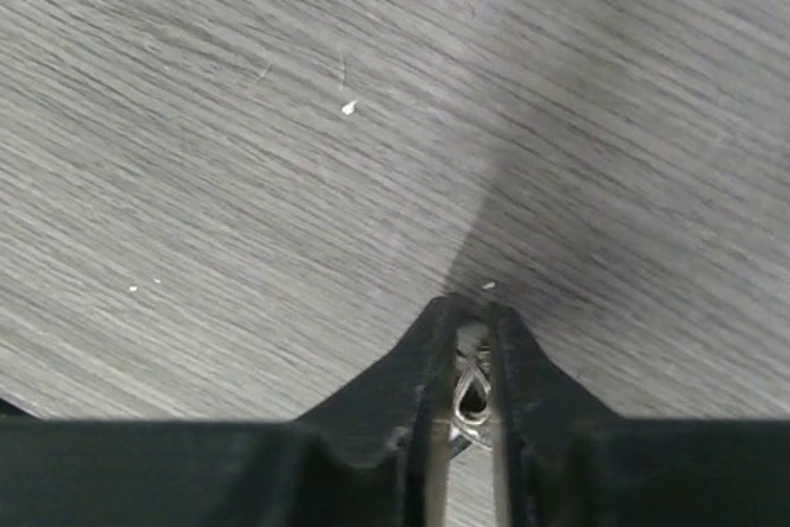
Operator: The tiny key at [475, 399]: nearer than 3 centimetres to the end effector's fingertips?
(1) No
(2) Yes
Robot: 2
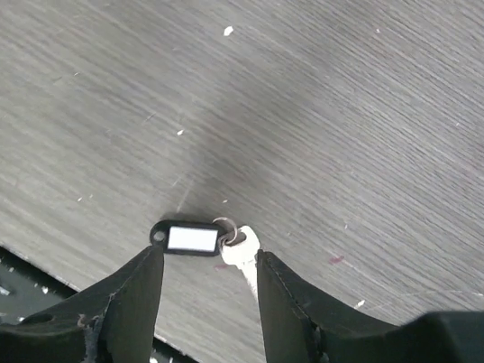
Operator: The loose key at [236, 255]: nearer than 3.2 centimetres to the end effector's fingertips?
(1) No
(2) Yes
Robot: 1
